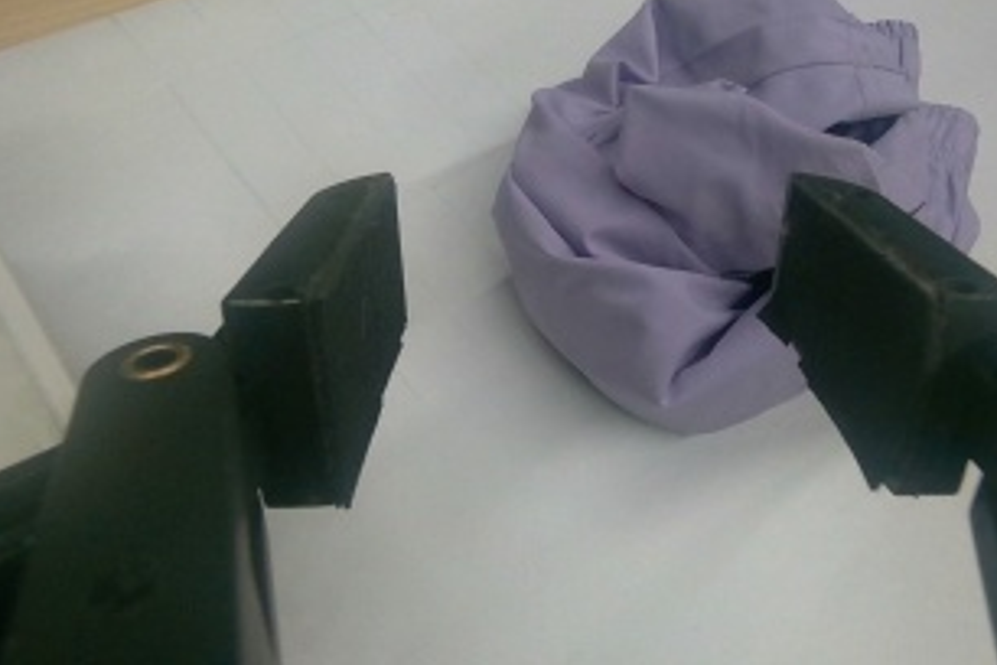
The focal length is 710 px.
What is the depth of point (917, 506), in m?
0.261
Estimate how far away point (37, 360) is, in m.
0.149
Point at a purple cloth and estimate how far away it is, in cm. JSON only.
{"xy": [764, 79], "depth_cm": 23.8}
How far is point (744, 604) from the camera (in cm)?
23.1
